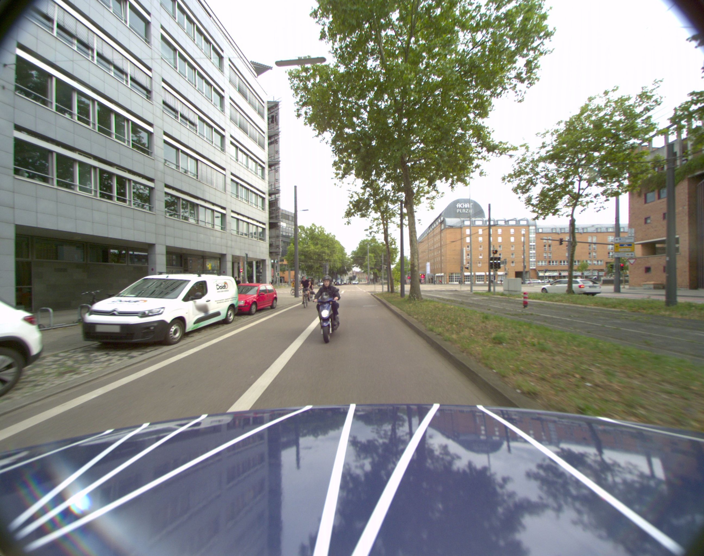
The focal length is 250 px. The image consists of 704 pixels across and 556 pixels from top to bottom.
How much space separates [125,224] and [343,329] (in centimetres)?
1364

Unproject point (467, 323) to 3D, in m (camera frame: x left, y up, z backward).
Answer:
(-3.53, -1.32, -7.69)

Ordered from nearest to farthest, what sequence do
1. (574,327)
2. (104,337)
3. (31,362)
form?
(31,362)
(104,337)
(574,327)

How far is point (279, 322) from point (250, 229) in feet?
55.0

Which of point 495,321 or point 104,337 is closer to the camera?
point 104,337

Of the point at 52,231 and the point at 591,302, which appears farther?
the point at 591,302

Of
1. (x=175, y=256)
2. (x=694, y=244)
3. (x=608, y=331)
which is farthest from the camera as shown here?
(x=694, y=244)

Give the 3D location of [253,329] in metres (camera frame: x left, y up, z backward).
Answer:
(3.59, -1.73, -8.87)

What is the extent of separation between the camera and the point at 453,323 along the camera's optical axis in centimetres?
761

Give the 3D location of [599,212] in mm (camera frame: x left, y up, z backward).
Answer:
(-15366, 4248, -15453)

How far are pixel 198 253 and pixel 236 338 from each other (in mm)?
15096

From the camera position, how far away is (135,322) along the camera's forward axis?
5.49 metres

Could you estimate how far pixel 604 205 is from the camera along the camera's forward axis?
15451mm

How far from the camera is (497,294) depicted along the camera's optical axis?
894 inches

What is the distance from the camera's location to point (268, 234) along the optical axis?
87.6 ft

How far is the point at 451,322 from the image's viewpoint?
7.82m

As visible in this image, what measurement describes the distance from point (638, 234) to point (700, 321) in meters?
38.3

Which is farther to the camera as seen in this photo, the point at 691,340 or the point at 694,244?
the point at 694,244

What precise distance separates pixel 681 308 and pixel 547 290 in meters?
12.5

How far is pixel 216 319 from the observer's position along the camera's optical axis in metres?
8.03

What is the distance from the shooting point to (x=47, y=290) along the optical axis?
12.0 meters

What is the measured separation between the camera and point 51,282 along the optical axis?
12164mm

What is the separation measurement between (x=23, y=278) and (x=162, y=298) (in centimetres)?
1052
